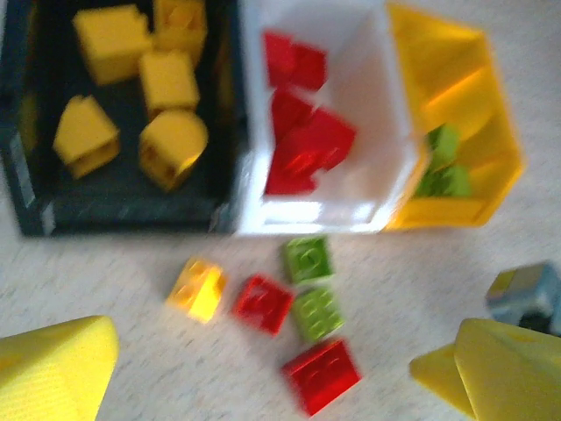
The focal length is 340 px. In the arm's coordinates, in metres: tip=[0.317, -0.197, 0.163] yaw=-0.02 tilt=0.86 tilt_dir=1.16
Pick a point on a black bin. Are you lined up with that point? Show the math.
Black bin: pixel (26, 175)
Going straight down, the gripper lands at: (192, 322)
Error right in the picture ≈ -0.095 m
Error up in the picture ≈ 0.068 m
Picture right, in the arm's axes = (cos(yaw), sin(yaw)) = (cos(-0.02), sin(-0.02)) = (1.000, -0.020)
Picture up, in the arm's axes = (-sin(yaw), cos(yaw)) = (0.020, 1.000)
Move = error right × picture right + error up × picture up = -0.095 × (1.000, -0.020) + 0.068 × (0.020, 1.000) = (-0.094, 0.070) m
New position = tip + move = (0.317, -0.197) + (-0.094, 0.070) = (0.223, -0.127) m
Distance to move = √((-0.094)² + 0.070²) = 0.117 m
Lined up (within 0.02 m)? 0.117 ≥ 0.02, so no
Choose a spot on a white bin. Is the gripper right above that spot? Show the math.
White bin: pixel (386, 114)
Going straight down, the gripper lands at: (192, 322)
Error right in the picture ≈ 0.119 m
Error up in the picture ≈ 0.150 m
Picture right, in the arm's axes = (cos(yaw), sin(yaw)) = (cos(-0.02), sin(-0.02)) = (1.000, -0.020)
Picture up, in the arm's axes = (-sin(yaw), cos(yaw)) = (0.020, 1.000)
Move = error right × picture right + error up × picture up = 0.119 × (1.000, -0.020) + 0.150 × (0.020, 1.000) = (0.122, 0.148) m
New position = tip + move = (0.317, -0.197) + (0.122, 0.148) = (0.439, -0.049) m
Distance to move = √(0.122² + 0.148²) = 0.192 m
Lined up (within 0.02 m)? 0.192 ≥ 0.02, so no
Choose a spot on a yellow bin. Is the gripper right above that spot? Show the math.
Yellow bin: pixel (456, 53)
Going straight down, the gripper lands at: (192, 322)
Error right in the picture ≈ 0.221 m
Error up in the picture ≈ 0.250 m
Picture right, in the arm's axes = (cos(yaw), sin(yaw)) = (cos(-0.02), sin(-0.02)) = (1.000, -0.020)
Picture up, in the arm's axes = (-sin(yaw), cos(yaw)) = (0.020, 1.000)
Move = error right × picture right + error up × picture up = 0.221 × (1.000, -0.020) + 0.250 × (0.020, 1.000) = (0.226, 0.246) m
New position = tip + move = (0.317, -0.197) + (0.226, 0.246) = (0.543, 0.049) m
Distance to move = √(0.226² + 0.246²) = 0.334 m
Lined up (within 0.02 m)? 0.334 ≥ 0.02, so no
